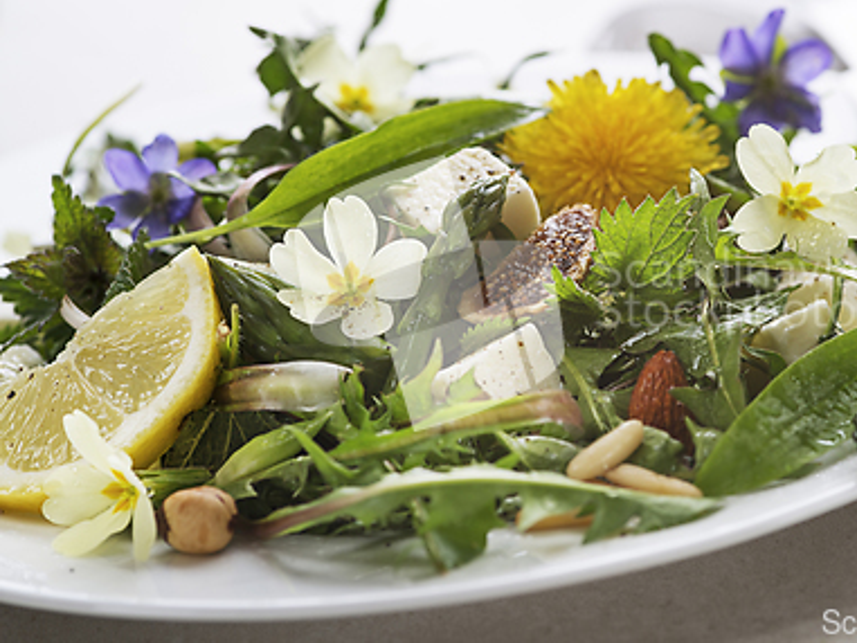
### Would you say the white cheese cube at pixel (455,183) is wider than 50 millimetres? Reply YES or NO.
NO.

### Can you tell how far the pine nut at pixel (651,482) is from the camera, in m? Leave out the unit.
0.282

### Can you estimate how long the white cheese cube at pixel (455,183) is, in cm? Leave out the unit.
3.5

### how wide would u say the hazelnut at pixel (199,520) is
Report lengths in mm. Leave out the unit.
13

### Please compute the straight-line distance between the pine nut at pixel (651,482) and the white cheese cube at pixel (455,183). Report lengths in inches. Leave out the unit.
4.1

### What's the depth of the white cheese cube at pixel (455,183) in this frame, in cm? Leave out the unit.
35.5

